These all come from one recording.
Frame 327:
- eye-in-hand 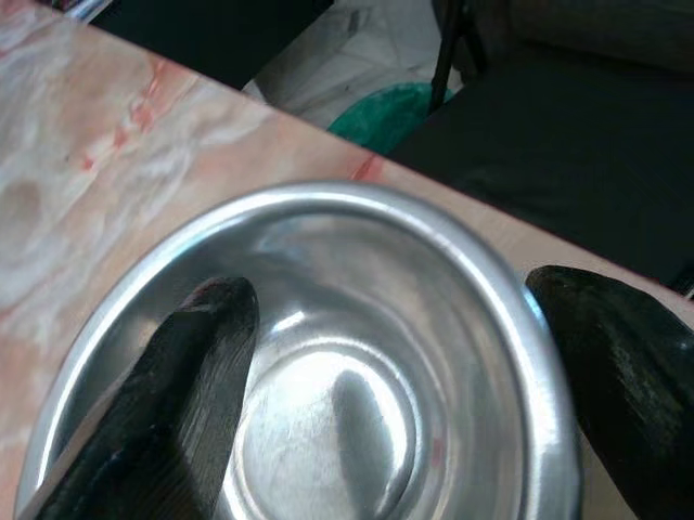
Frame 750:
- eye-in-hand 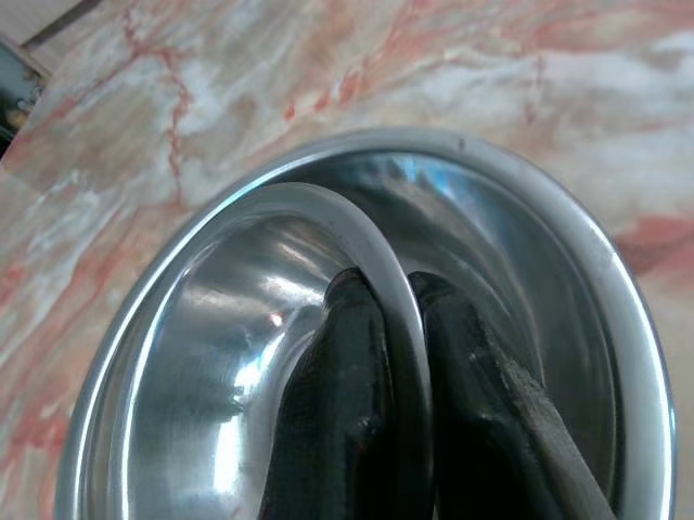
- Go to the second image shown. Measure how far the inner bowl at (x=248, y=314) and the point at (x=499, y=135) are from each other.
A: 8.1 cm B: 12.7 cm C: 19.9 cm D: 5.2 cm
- B
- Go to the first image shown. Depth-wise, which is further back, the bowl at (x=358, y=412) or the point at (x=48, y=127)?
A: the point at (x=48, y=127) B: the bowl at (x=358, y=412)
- A
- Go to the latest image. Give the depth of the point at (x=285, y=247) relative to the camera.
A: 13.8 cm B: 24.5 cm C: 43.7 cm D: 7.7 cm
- A
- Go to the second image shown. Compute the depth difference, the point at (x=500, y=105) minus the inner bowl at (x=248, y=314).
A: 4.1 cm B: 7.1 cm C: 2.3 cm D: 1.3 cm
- A
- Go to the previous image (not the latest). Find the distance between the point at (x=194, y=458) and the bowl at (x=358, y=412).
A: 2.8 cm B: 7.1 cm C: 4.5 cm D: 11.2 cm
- B
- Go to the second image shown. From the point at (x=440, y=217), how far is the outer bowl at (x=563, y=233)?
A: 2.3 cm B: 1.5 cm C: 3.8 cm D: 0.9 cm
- C
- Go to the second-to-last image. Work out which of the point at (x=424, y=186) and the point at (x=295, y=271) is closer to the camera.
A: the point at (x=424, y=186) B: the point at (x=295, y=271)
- B
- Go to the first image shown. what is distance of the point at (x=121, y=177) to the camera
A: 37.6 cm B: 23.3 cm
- B
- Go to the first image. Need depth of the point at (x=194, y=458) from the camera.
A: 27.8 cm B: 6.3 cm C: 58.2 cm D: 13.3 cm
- B
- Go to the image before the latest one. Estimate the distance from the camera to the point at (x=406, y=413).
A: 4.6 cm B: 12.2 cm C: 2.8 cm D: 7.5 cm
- B
